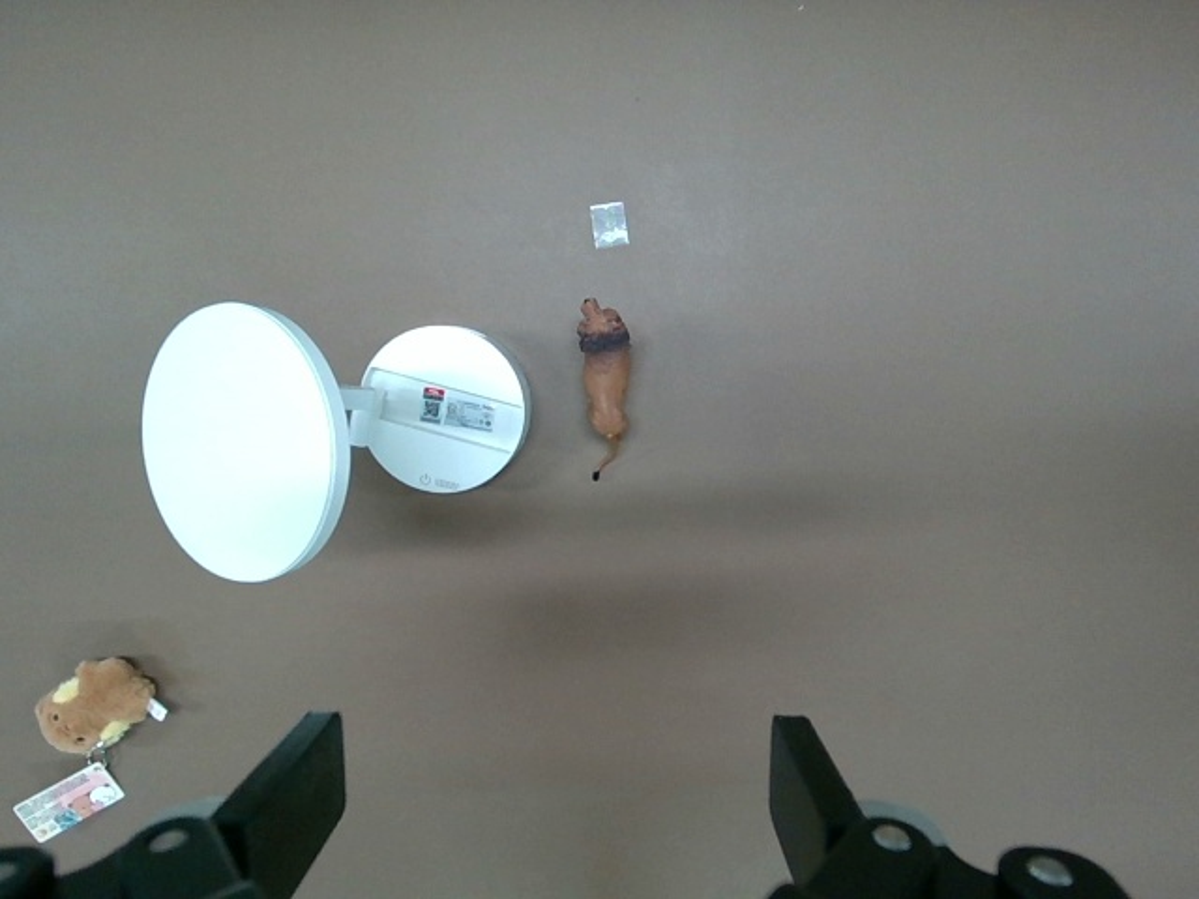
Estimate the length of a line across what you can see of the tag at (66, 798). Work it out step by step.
Physical span ≈ 3.7 cm
Endpoints: (58, 782), (79, 821)
Apparent span = √((79 - 58)² + (821 - 782)²) = 44 px
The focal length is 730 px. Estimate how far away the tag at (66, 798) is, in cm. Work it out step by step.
Distance from the camera = focal length × physical span / apparent span = 730 × 3.7 / 44 = 61.4 cm
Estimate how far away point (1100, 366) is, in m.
0.518
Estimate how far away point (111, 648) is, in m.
0.572
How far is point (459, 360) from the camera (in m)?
0.501
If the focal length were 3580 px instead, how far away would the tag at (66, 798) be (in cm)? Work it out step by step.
Distance from the camera = focal length × physical span / apparent span = 3580 × 3.7 / 44 = 301.0 cm
